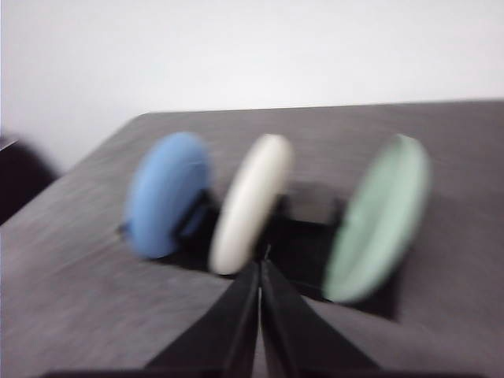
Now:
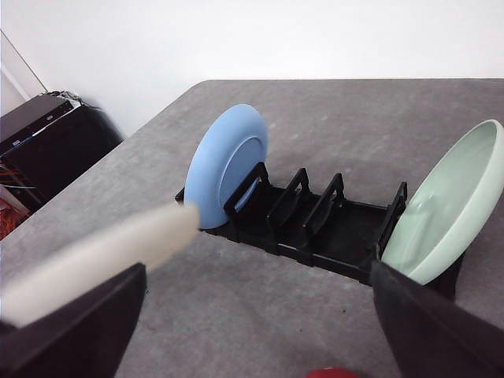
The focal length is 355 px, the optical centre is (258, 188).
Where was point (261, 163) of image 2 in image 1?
[204, 189]
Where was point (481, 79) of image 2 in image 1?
[399, 105]
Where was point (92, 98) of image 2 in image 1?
[29, 132]
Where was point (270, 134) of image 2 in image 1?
[215, 161]
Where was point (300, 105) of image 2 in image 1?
[241, 133]
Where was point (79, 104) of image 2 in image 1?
[16, 139]
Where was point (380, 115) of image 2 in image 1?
[314, 139]
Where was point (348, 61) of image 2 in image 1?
[283, 91]
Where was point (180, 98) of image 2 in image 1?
[122, 130]
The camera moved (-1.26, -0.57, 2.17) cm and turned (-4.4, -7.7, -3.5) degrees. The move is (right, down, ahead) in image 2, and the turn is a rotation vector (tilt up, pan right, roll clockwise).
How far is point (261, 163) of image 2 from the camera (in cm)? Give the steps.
In image 1: (204, 189)
Lens distortion: small
Without the rotation = (204, 189) rotated by (4.4, 7.7, 3.5) degrees = (253, 160)
Parallax in x = 253 − 261 = -8 px, too small to triangulate
Estimated depth ≈ 57.0 cm
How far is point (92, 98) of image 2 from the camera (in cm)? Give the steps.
In image 1: (29, 132)
Lens distortion: small
Without the rotation = (29, 132) rotated by (4.4, 7.7, 3.5) degrees = (93, 97)
Parallax in x = 93 − 92 = 1 px, too small to triangulate
Estimated depth ≈ 165.5 cm
